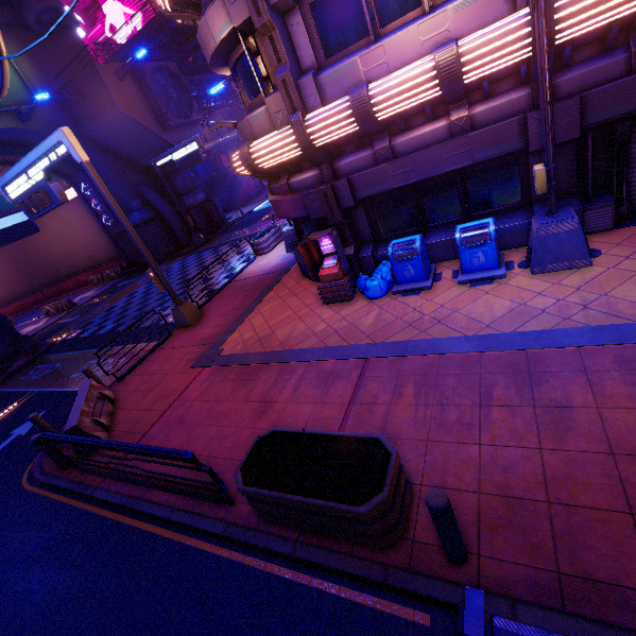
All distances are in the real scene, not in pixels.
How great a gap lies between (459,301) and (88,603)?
854cm

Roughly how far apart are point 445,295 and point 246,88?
27.7 ft

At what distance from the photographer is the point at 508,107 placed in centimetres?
738

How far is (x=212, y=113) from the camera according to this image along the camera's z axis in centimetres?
5021

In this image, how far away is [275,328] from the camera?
33.0 feet

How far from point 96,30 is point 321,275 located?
2473 inches

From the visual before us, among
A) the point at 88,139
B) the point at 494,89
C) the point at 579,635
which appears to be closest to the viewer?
the point at 579,635

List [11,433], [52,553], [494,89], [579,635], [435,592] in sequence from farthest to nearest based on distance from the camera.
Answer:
[11,433] → [494,89] → [52,553] → [435,592] → [579,635]

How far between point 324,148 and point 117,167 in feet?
86.7

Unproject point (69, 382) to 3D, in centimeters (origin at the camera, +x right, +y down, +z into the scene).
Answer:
(-989, 258, 1345)

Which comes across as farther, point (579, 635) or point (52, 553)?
point (52, 553)

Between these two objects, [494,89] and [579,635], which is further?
[494,89]

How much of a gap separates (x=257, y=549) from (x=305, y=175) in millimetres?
9078

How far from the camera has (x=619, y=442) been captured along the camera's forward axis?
4.06 meters

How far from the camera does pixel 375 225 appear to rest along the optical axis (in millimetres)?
10237

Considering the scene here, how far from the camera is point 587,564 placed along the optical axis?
327 cm

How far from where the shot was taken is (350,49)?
7975 millimetres

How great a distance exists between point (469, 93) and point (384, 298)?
16.4 ft

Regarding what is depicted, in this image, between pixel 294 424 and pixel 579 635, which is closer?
pixel 579 635

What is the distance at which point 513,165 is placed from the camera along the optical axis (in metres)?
8.30

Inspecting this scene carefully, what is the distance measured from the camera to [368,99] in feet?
24.5

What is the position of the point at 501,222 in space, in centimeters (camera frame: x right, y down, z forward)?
(464, -241, 862)

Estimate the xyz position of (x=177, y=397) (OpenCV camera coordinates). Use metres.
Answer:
(-3.66, 2.08, 8.85)
